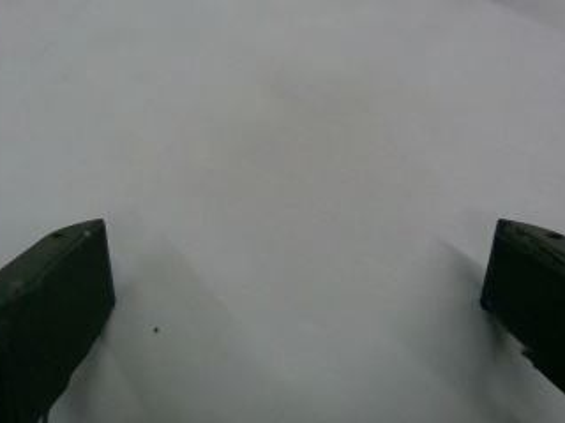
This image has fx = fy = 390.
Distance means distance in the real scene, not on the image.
A straight line from the spot at pixel (304, 207) to the spot at pixel (500, 194) would be 2 in long.
Behind the spot at pixel (304, 207), at a greater camera distance, sits the spot at pixel (384, 59), by 1 in.
The estimated depth of the spot at pixel (436, 145) from the camera is 5 in.
Of the spot at pixel (535, 25) and the spot at pixel (308, 369), the camera is farther from the spot at pixel (535, 25).
The spot at pixel (500, 194) appears at a camera distance of 4 in.
The range from the camera to the spot at pixel (357, 198) is 4 in.
